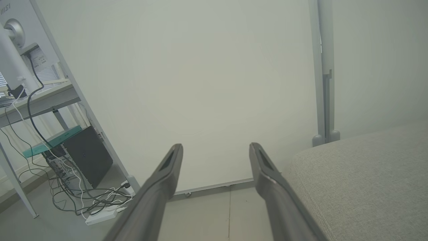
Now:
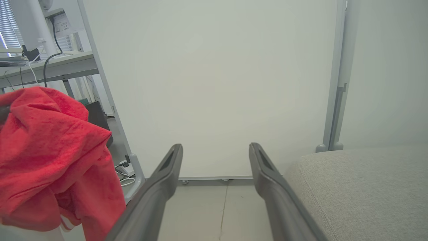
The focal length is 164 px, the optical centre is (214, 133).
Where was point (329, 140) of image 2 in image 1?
[325, 130]
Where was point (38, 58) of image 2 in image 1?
[23, 94]
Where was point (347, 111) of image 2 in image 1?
[338, 98]
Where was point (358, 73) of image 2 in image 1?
[341, 57]
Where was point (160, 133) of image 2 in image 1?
[153, 150]
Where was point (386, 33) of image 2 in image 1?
[363, 11]
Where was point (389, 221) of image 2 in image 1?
[391, 221]
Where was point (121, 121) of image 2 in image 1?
[112, 145]
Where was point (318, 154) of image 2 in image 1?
[312, 149]
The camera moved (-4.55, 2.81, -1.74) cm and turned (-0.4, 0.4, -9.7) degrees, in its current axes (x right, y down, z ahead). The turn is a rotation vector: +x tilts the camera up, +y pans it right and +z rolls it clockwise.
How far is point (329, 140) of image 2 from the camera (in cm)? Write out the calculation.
Same point in image 1: (325, 130)
Lens distortion: small
Without the rotation = (325, 130) rotated by (0.4, -0.4, 9.7) degrees = (322, 147)
Shift in x = 322 - 329 = -7 px, too small to triangulate
Depth: about 74.1 cm
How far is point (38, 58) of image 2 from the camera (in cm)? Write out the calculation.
Same point in image 1: (23, 94)
Lens distortion: too large to triangulate
Depth: about 85.6 cm
